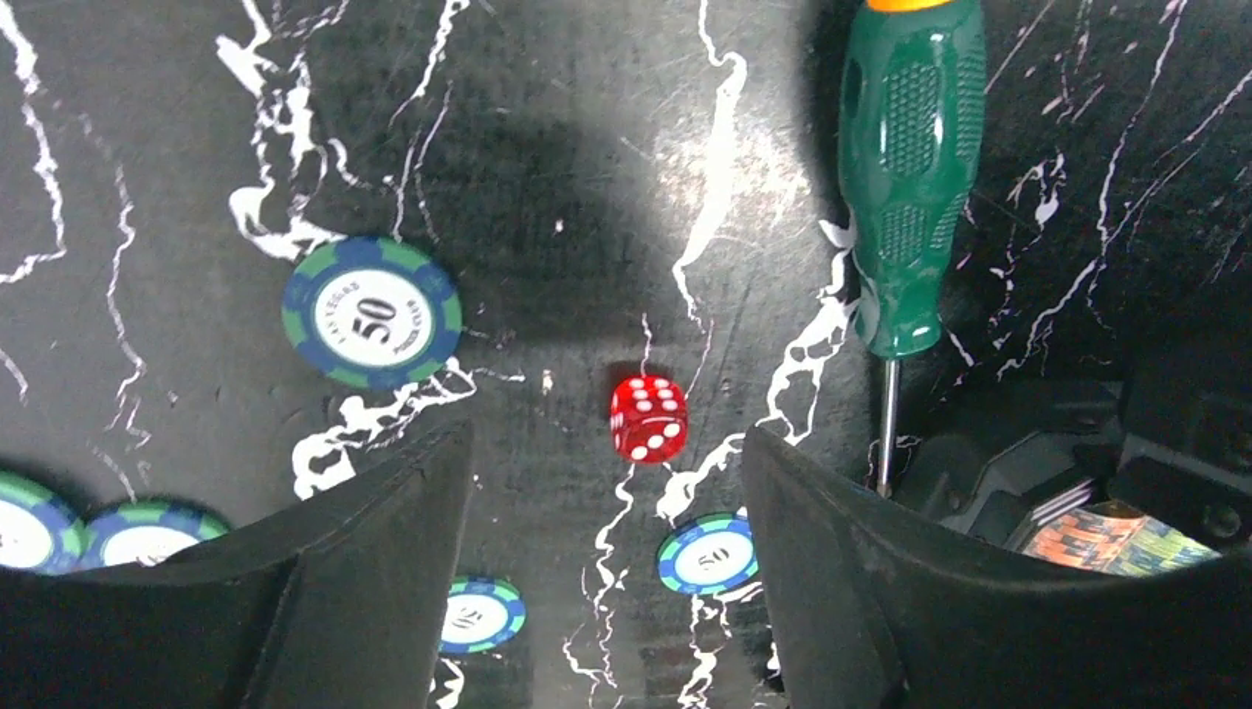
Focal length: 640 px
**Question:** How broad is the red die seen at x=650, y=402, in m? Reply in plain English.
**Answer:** 0.020 metres or so.

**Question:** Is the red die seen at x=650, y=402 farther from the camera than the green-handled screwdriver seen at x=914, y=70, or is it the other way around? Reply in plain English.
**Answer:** The red die is the more distant one.

